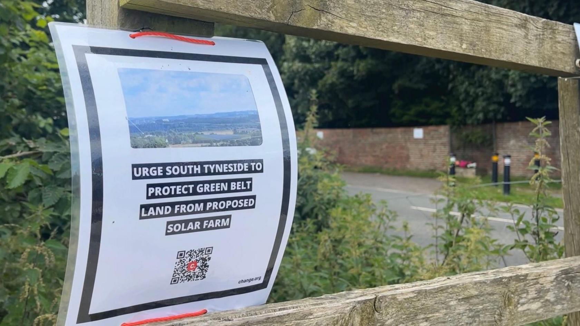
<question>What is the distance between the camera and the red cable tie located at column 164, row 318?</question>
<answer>It's 75.8 cm away.</answer>
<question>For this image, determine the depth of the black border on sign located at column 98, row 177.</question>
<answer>It's 73.5 cm away.</answer>
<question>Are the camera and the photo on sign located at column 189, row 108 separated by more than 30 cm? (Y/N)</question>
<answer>Y</answer>
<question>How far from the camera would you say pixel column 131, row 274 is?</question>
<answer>Around 74.6 cm.</answer>
